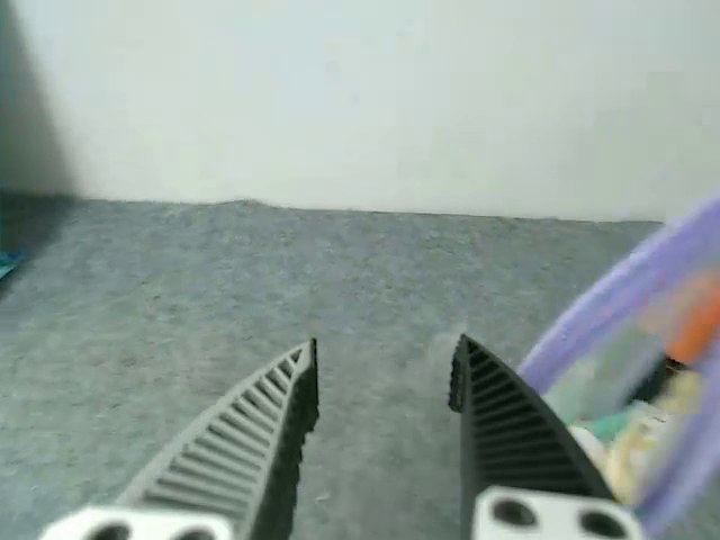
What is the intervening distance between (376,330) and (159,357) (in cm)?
17.3

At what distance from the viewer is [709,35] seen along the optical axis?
0.41m

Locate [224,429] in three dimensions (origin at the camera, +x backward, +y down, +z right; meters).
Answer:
(-0.094, 0.029, -0.025)

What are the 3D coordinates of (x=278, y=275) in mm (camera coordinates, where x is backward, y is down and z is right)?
(-461, 4, -72)

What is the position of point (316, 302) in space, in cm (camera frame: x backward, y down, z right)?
(-44.3, 2.8, -3.6)

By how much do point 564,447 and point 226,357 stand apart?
0.34 metres

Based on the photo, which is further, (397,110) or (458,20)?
(397,110)

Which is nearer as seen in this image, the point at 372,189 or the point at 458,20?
the point at 458,20

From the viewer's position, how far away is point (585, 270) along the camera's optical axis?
0.50 m

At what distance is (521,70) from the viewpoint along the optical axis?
0.43 metres

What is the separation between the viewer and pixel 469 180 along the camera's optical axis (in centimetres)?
51.0

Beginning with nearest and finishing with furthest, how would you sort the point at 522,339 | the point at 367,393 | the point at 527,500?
the point at 527,500
the point at 367,393
the point at 522,339

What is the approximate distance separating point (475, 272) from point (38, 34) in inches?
16.65

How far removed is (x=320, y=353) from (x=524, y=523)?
1.136ft

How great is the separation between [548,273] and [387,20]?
273 mm

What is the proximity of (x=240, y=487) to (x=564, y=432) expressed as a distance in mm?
57

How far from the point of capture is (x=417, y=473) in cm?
34.6

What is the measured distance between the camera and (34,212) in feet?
1.60

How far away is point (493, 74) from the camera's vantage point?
0.43 metres

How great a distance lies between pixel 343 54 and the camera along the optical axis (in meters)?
0.42

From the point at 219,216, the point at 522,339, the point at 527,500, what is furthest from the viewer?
the point at 219,216

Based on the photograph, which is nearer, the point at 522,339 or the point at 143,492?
the point at 143,492

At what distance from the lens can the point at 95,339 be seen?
397 millimetres
